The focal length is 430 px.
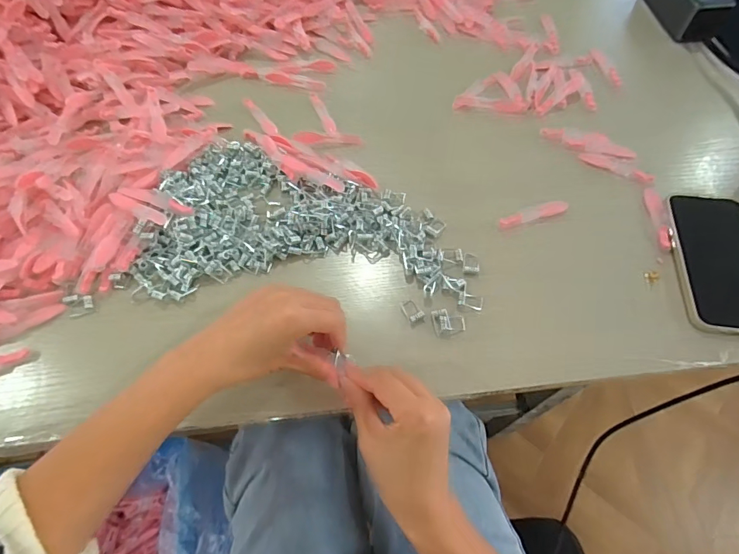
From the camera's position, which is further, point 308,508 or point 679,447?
point 679,447

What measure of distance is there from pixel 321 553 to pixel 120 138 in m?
0.47

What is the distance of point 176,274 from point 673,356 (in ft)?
1.47

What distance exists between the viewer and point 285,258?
1.376 ft

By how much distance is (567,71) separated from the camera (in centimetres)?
53.5

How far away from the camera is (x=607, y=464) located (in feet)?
3.22

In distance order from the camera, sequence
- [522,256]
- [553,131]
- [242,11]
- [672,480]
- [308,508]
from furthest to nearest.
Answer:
[672,480]
[242,11]
[553,131]
[522,256]
[308,508]

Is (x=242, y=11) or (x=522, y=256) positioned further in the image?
(x=242, y=11)

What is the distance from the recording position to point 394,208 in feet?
1.45

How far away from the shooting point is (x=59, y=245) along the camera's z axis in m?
0.41

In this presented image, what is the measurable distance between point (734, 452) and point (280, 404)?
1151mm

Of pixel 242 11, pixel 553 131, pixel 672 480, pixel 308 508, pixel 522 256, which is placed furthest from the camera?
pixel 672 480

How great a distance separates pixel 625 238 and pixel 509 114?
0.652 ft

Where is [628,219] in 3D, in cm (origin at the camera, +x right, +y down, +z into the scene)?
(26.0, -5.8, 42.9)

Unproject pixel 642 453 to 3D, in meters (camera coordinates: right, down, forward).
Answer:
(0.620, 0.401, 0.972)

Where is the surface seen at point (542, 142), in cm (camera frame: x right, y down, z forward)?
(19.6, -15.3, 48.7)

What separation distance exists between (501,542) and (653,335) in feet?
0.76

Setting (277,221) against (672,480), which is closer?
(277,221)

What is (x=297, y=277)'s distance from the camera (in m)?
0.42

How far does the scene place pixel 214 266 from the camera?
1.344 ft

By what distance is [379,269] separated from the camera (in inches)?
16.30

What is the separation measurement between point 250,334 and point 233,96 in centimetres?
36.8

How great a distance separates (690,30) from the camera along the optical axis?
55.6cm
